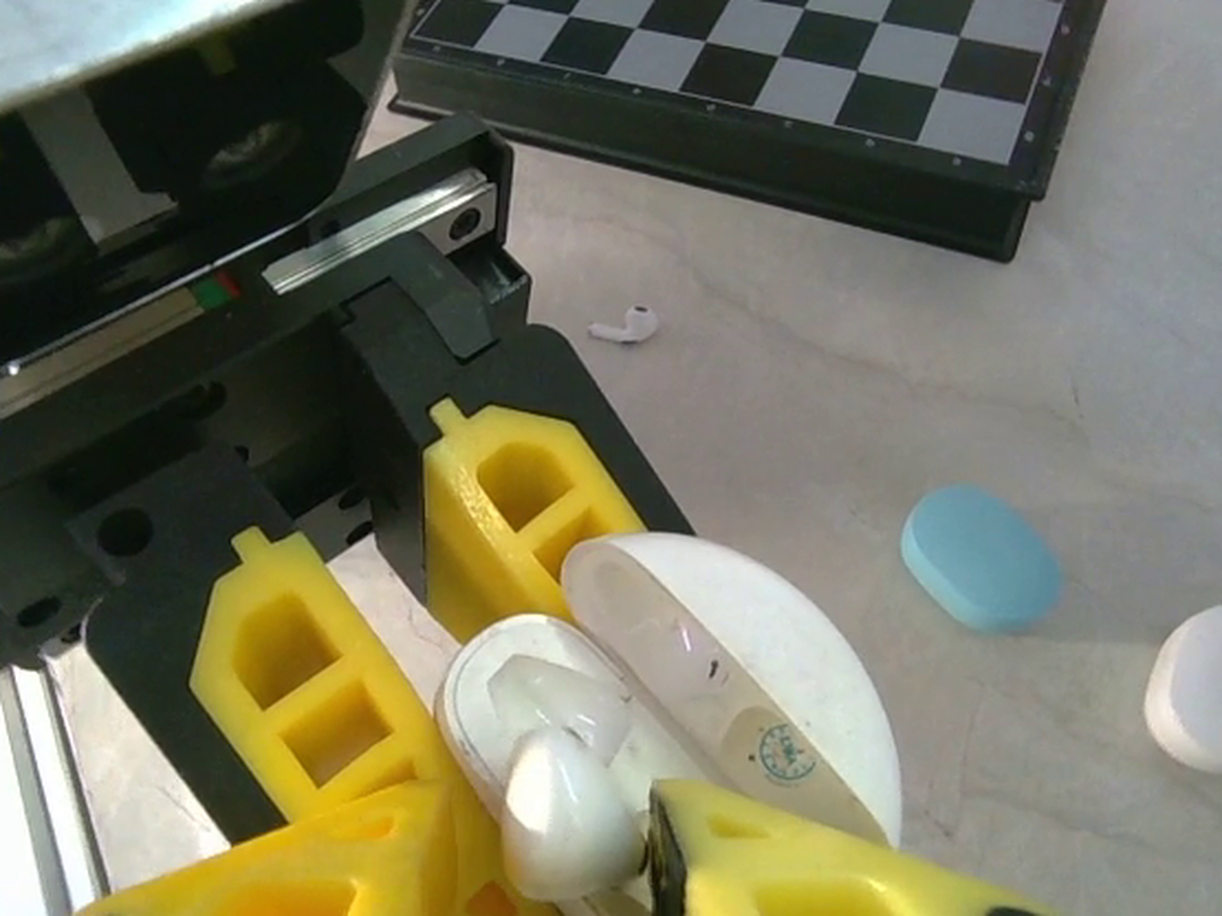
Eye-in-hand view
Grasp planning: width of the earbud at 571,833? 0.5 inches.
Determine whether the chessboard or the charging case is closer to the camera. The charging case.
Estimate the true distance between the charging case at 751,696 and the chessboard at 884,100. 16.4 inches.
